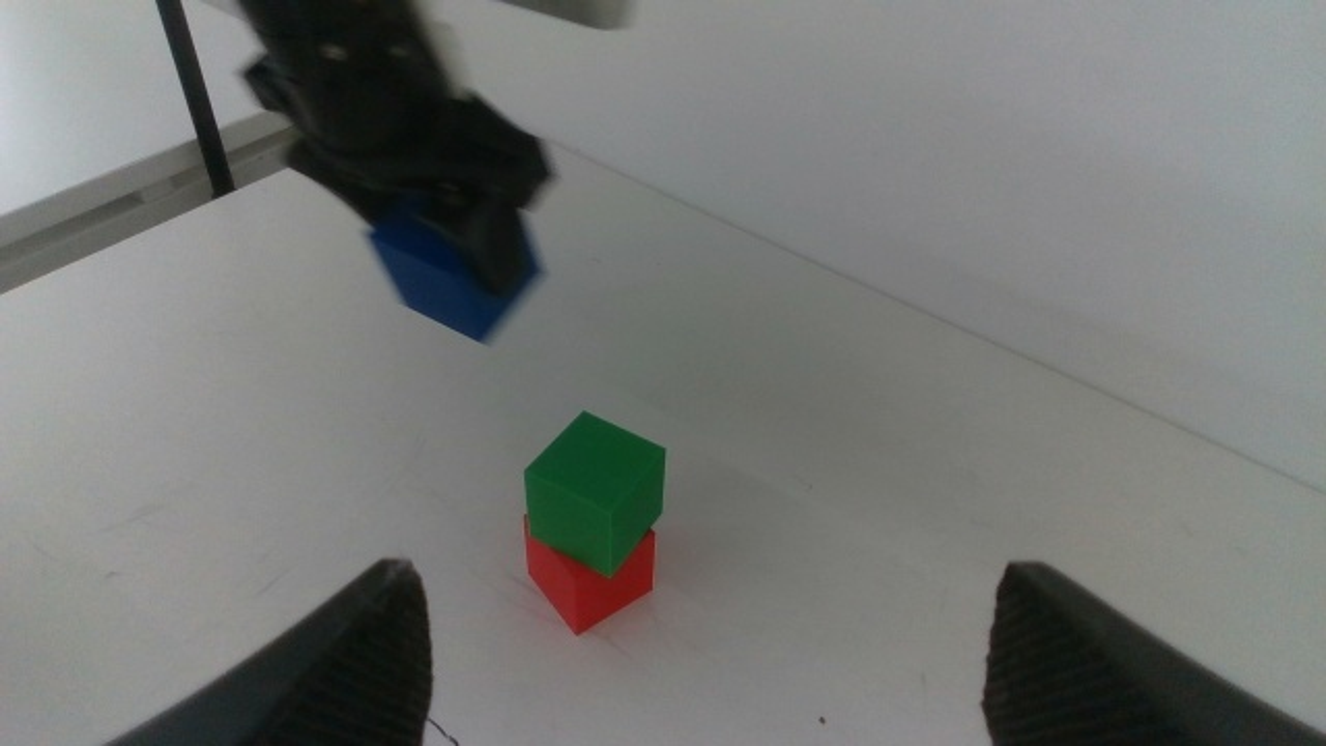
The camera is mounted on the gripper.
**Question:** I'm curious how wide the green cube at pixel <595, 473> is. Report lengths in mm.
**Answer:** Approximately 66 mm.

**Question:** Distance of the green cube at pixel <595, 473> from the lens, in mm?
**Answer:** Estimated at 447 mm.

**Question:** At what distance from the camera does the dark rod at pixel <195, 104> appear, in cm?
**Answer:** 79.3 cm from the camera.

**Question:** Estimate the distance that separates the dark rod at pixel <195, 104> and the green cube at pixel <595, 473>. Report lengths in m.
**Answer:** ~0.570 m

